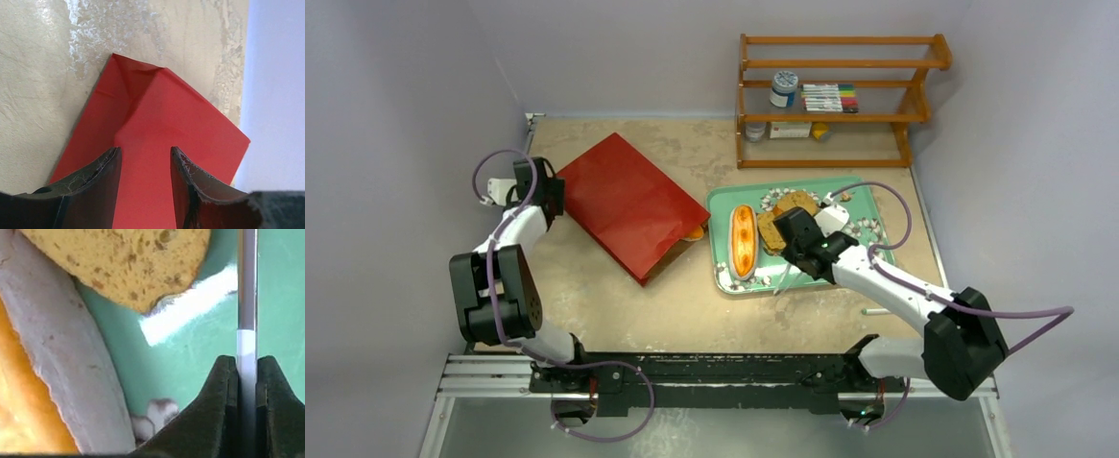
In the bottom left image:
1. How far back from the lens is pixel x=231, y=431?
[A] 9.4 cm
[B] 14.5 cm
A
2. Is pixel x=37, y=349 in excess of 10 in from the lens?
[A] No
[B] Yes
A
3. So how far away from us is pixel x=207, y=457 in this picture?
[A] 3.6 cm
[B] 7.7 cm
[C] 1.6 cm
B
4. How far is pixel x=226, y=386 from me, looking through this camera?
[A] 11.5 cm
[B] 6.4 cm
A
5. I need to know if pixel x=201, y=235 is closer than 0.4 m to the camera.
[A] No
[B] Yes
B
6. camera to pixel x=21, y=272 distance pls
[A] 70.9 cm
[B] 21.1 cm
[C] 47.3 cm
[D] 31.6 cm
B
